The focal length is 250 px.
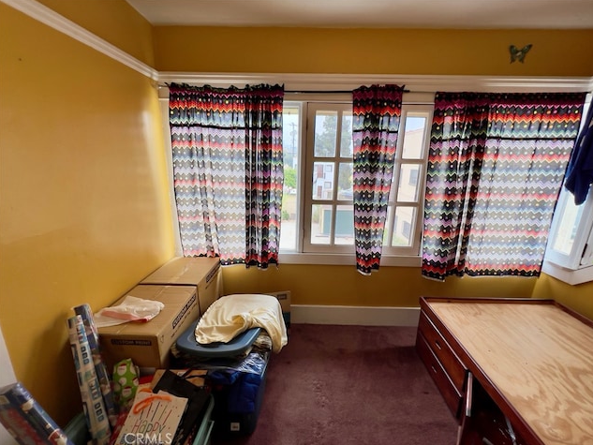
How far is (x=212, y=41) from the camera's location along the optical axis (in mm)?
1800

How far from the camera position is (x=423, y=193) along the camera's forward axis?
6.57ft

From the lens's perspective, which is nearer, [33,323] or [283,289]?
[33,323]

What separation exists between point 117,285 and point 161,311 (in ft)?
1.14

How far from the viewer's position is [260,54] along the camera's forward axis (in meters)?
1.81

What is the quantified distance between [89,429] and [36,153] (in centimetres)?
117

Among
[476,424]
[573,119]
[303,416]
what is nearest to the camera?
[476,424]

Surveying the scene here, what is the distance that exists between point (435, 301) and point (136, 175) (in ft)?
7.36

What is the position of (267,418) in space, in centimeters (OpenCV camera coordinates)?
(-16, 111, 142)

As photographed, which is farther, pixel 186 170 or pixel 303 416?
pixel 186 170

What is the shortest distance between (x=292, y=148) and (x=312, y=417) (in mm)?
1796

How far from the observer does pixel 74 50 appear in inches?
45.4

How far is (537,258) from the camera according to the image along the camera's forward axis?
200cm

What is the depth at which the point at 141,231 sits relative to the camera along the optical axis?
5.52 feet

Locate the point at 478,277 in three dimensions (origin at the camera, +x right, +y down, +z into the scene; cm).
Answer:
(155, 47, 212)

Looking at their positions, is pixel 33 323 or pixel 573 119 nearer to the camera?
pixel 33 323

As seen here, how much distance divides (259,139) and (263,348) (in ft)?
4.63

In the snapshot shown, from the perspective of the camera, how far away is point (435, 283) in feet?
7.11

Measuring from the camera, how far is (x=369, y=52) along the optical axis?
1794 millimetres

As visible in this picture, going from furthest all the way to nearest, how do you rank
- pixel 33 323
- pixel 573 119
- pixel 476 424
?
1. pixel 573 119
2. pixel 476 424
3. pixel 33 323

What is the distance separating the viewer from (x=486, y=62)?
70.3 inches

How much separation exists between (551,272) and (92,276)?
3.14 m

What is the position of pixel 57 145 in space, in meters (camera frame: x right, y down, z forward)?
(-1.03, -0.33, 1.08)
